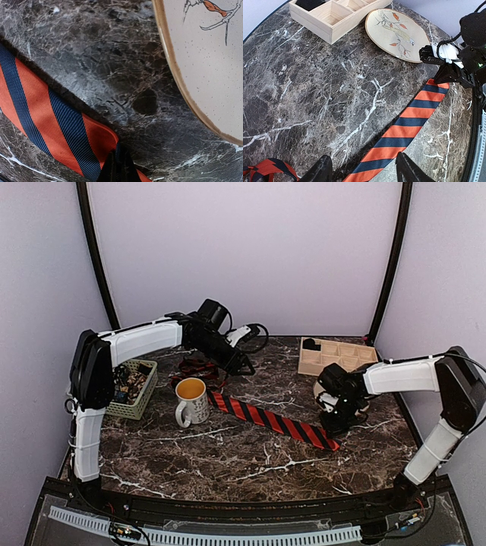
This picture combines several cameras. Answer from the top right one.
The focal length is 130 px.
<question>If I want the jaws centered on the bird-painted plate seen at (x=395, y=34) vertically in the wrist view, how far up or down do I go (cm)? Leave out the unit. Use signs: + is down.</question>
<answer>-10</answer>
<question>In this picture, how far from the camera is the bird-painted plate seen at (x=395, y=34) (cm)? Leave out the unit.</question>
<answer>32</answer>
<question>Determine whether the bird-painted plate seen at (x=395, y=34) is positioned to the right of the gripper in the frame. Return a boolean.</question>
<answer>True</answer>
